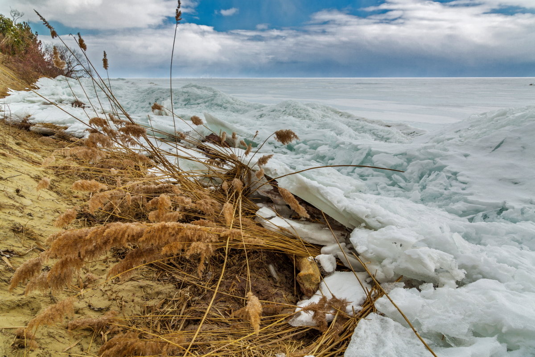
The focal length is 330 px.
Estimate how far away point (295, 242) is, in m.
2.11
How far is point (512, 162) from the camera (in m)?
2.25
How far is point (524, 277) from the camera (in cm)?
153.8
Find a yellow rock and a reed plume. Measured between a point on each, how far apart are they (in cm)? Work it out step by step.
Yellow rock: pixel (308, 276), depth: about 187.1 cm
Reed plume: pixel (53, 313), depth: about 114.8 cm
Offset across the image: about 98.4 cm
Depth offset = 187.1 - 114.8 = 72.3 cm
Distance = sqrt(offset across the image^2 + depth offset^2) = sqrt(98.4^2 + 72.3^2) = 122.1 cm
